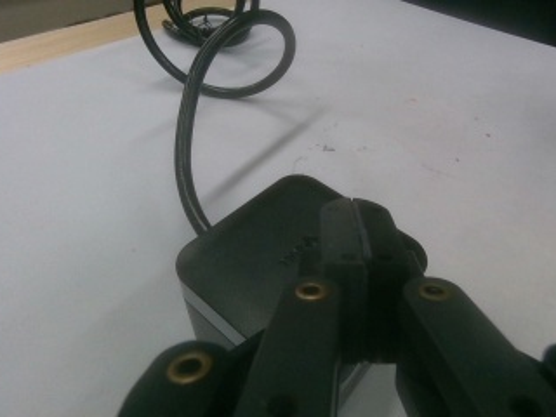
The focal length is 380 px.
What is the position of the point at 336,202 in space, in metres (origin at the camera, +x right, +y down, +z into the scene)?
(0.018, -0.002, 0.113)

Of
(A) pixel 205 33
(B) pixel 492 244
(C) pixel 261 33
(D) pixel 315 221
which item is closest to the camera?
(D) pixel 315 221

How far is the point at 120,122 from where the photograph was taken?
25.3 cm

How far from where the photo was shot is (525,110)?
0.291m

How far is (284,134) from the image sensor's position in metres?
0.253

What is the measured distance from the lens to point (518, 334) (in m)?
0.157

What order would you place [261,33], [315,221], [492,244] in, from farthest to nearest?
[261,33], [492,244], [315,221]

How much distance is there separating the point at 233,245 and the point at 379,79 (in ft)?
0.832

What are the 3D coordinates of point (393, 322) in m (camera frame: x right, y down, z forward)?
(0.024, 0.024, 0.077)

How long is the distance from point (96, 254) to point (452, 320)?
0.165 meters

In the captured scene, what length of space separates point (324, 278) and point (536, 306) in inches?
5.77

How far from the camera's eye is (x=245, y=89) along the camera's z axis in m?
0.273

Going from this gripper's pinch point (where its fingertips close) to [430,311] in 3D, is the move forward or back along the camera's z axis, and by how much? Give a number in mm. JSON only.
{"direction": "back", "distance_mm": 49}

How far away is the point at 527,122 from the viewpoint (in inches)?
10.91

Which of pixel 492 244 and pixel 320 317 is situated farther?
pixel 492 244

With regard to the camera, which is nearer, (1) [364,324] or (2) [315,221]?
(1) [364,324]

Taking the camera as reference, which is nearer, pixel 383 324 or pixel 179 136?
pixel 383 324

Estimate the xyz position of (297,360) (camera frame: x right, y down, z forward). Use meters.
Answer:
(0.003, 0.023, 0.056)

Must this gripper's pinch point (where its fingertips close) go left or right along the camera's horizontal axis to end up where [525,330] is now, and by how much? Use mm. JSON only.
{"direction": "right", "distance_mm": 90}

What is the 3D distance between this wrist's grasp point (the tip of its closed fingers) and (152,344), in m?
0.092

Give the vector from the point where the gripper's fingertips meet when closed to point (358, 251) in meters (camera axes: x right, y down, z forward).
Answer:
(-0.003, 0.002, -0.029)

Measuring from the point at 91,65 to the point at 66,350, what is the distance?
0.233 meters

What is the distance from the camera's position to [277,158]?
0.768 feet

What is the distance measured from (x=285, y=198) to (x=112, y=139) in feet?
0.516

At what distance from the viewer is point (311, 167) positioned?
0.230 meters

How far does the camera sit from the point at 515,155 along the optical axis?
0.247 meters
